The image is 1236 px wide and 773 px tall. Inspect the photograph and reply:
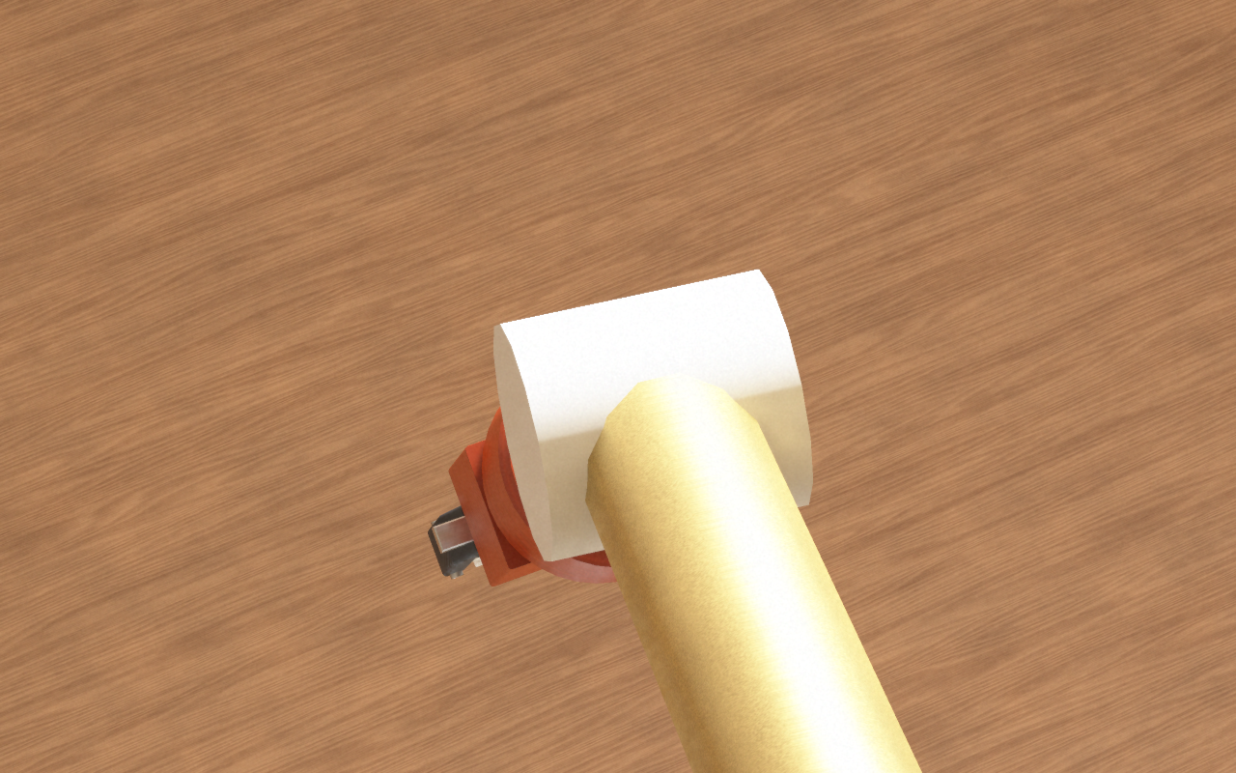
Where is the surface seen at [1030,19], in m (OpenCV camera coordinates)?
(0.296, -0.263, 3.233)

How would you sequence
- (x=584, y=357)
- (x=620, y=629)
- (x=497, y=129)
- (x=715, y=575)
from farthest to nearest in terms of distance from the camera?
(x=497, y=129) > (x=620, y=629) > (x=584, y=357) > (x=715, y=575)

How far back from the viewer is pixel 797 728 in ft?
3.633

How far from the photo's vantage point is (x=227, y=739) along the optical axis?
2844 mm

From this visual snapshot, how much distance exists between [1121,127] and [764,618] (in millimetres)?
2057

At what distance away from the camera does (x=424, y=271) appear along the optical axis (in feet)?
10.143

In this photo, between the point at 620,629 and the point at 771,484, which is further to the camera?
the point at 620,629

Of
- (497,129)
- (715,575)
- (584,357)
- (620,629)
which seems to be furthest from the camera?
(497,129)

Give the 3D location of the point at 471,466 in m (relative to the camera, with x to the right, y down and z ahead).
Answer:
(-0.045, 0.025, 1.393)

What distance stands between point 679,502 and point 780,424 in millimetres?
65

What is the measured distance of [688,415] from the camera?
4.034ft

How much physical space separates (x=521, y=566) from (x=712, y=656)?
0.842 feet

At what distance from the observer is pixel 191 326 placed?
10.052 ft

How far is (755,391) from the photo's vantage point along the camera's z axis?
4.098 feet

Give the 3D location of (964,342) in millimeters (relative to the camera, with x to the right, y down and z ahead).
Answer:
(234, -30, 3041)

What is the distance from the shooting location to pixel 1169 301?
3061 mm

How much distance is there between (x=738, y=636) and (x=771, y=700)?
0.098 feet

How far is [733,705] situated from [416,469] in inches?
73.34

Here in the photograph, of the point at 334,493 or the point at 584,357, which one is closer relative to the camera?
the point at 584,357

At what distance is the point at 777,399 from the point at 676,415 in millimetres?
35

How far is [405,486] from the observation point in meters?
2.972

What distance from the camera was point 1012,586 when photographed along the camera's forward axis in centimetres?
290.9

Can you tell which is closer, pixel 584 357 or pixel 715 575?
pixel 715 575
